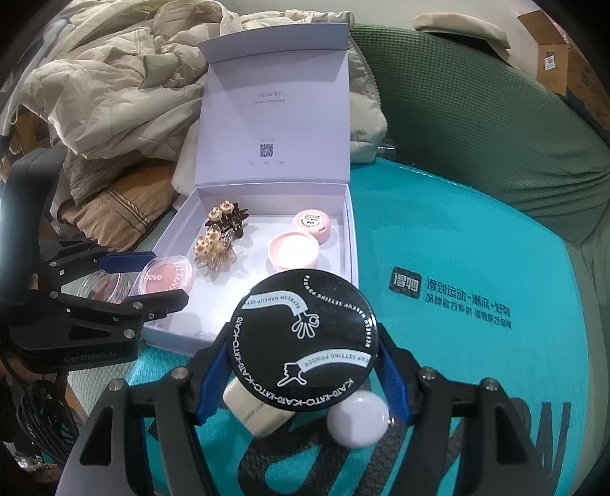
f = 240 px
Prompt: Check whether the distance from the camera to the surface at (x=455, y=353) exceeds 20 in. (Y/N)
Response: N

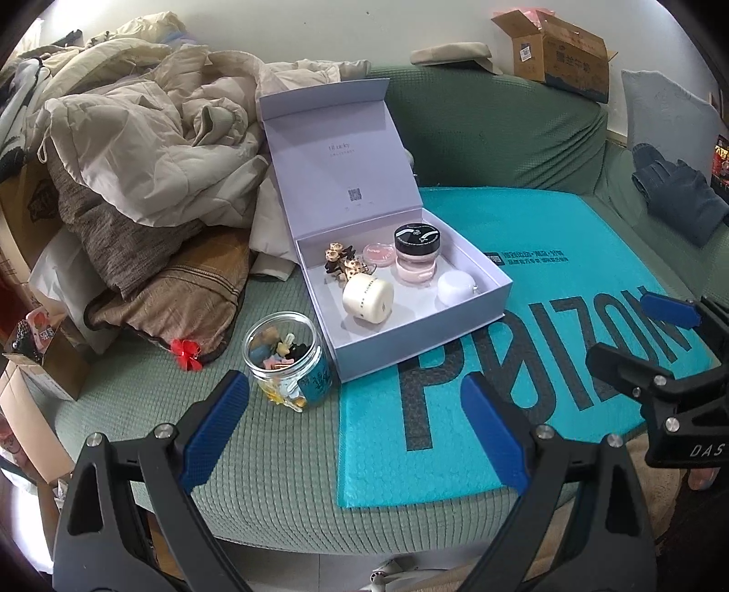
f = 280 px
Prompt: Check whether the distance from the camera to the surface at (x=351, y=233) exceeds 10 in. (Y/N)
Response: Y

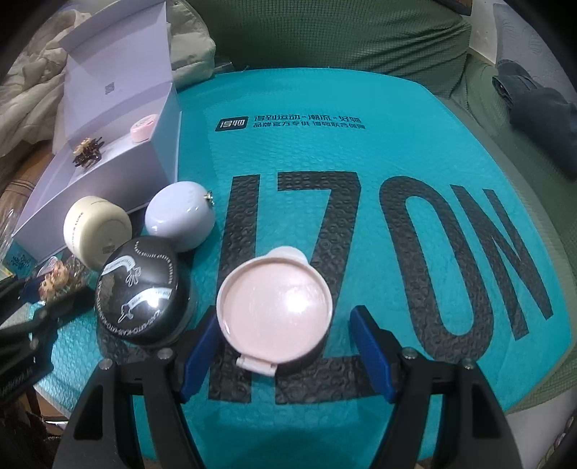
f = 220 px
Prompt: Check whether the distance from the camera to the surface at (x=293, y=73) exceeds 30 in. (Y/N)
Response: N

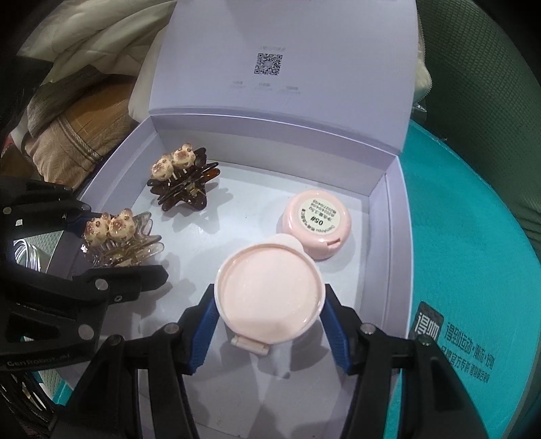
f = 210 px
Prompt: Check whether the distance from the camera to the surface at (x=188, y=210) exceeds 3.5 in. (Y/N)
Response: Y

